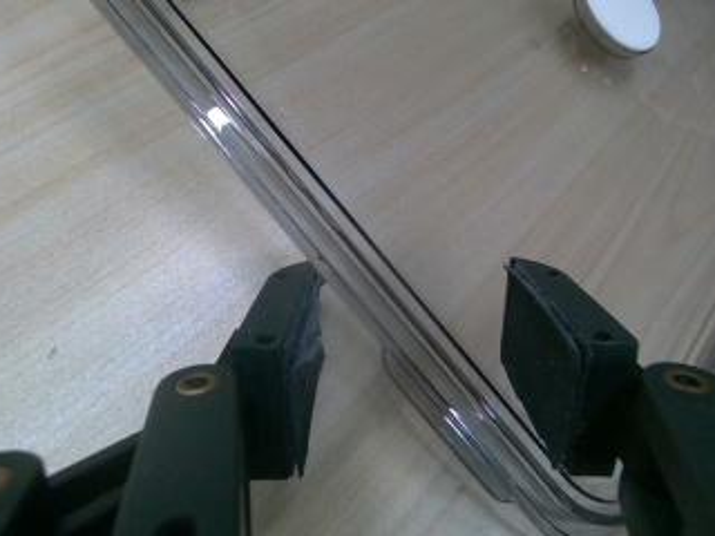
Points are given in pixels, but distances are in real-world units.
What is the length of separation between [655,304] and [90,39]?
0.587ft

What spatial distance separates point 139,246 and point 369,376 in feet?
0.201

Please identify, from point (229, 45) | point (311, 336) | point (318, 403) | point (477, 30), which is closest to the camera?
point (311, 336)

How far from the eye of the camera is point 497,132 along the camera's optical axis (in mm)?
155

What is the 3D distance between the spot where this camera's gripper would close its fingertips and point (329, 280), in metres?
0.019

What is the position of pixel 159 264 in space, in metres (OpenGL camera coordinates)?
(-0.045, 0.001, -0.112)

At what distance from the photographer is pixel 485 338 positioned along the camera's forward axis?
0.420ft

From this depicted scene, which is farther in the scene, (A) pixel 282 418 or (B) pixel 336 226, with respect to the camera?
(B) pixel 336 226

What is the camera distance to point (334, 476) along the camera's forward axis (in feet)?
0.348

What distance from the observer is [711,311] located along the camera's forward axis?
0.154 meters

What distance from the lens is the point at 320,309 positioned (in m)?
0.106

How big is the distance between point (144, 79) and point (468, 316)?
10.5cm

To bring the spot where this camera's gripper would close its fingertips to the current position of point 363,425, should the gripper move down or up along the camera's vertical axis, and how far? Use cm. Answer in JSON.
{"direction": "down", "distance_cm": 2.9}

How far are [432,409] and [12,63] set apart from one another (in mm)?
132

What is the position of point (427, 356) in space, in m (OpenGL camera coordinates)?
(0.016, -0.021, -0.113)

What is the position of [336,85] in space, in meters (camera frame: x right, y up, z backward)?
(-0.006, 0.054, -0.143)

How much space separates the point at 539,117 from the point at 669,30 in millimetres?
98

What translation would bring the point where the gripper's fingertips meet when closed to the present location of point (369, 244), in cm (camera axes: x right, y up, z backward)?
(-0.9, 1.4, -1.5)

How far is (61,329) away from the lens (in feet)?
0.333

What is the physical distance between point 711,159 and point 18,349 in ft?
0.747

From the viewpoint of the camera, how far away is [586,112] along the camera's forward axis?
171 mm

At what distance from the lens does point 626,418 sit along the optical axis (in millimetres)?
69

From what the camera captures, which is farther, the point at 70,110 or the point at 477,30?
the point at 477,30

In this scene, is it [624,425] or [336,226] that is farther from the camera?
[336,226]

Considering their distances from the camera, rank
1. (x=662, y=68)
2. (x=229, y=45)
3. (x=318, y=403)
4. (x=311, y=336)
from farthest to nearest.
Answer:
(x=662, y=68) → (x=229, y=45) → (x=318, y=403) → (x=311, y=336)

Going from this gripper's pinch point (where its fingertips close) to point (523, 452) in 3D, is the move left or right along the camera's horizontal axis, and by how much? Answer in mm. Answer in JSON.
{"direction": "right", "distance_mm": 23}

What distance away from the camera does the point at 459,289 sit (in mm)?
131
